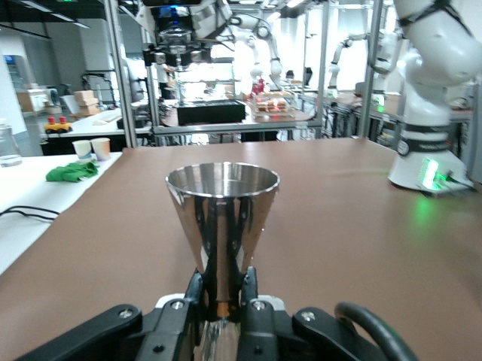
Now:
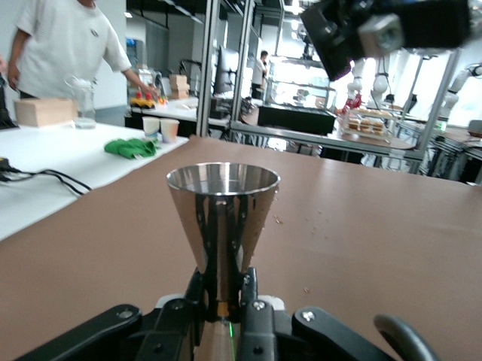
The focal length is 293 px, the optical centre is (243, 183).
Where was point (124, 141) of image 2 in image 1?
[64, 168]
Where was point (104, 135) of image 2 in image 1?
[38, 167]
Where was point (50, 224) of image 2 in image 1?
[42, 246]
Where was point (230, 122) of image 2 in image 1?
[152, 128]
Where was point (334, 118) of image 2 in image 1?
[244, 105]
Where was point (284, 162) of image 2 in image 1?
[212, 154]
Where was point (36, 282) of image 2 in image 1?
[61, 281]
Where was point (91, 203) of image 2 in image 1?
[65, 224]
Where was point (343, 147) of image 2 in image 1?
[259, 128]
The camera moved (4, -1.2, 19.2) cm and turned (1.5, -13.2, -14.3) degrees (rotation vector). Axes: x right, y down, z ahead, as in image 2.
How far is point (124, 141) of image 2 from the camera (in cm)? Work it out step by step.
Same point in image 1: (64, 168)
Lens distortion: small
Without the rotation = (64, 168) rotated by (-1.5, 13.2, 14.3) degrees = (153, 145)
Shift in x = 153 − 124 = 29 px
Pixels from centre = 153 − 243 = -90 px
Depth = (focal length × move right − pixels from centre × move ahead) ÷ shift = (293 × 4 − (-90) × 19.2) ÷ 29 = (1172 − (-1728)) ÷ 29 = 2900 ÷ 29 = 100.0 cm
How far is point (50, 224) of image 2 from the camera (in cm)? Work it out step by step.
Same point in image 1: (42, 246)
Lens distortion: small
Without the rotation = (42, 246) rotated by (-1.5, 13.2, 14.3) degrees = (119, 208)
Shift in x = 119 − 50 = 69 px
Pixels from centre = 119 − 243 = -124 px
Depth = (focal length × move right − pixels from centre × move ahead) ÷ shift = (293 × 4 − (-124) × 19.2) ÷ 69 = (1172 − (-2380.8)) ÷ 69 = 3552.8 ÷ 69 = 51.5 cm
